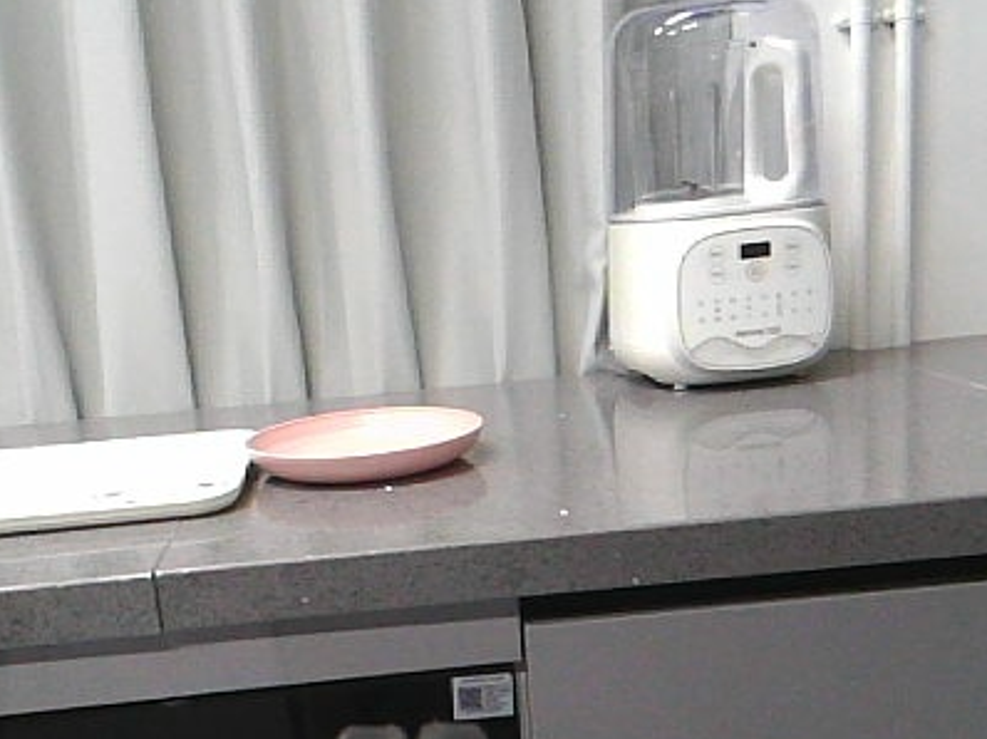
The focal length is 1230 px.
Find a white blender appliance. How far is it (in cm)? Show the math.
Position in the image: (720, 264)
Edge pixels: (612, 193), (818, 182)
Apparent size = sqrt((818 - 612)^2 + (193 - 182)^2) = 206 px
Physical size ≈ 20.7 cm
Depth = focal length * physical size / apparent size = 1230 * 20.7 / 206 = 123.6 cm
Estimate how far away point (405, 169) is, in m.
1.333
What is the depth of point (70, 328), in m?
1.363
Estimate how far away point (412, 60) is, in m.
1.312
